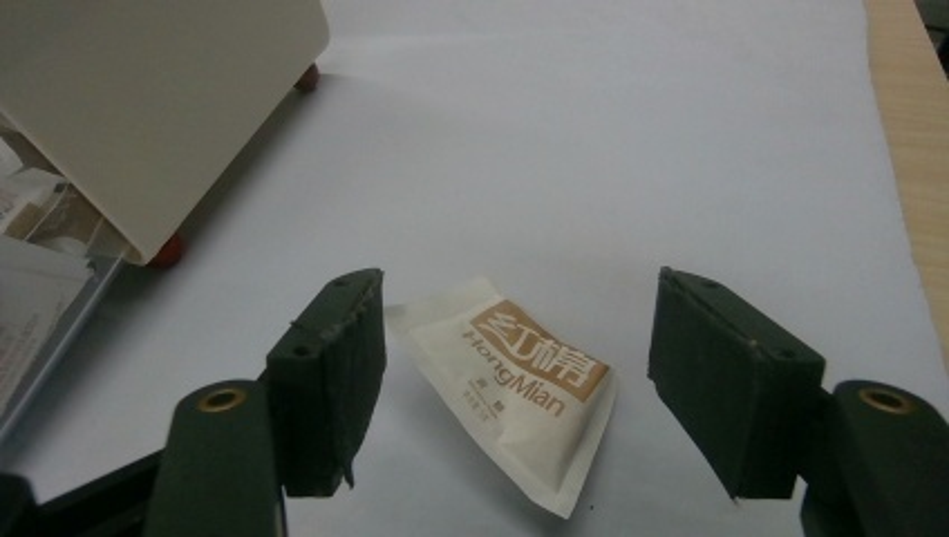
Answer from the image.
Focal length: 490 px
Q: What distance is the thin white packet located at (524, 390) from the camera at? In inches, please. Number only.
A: 5.3
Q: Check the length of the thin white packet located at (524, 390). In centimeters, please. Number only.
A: 6.5
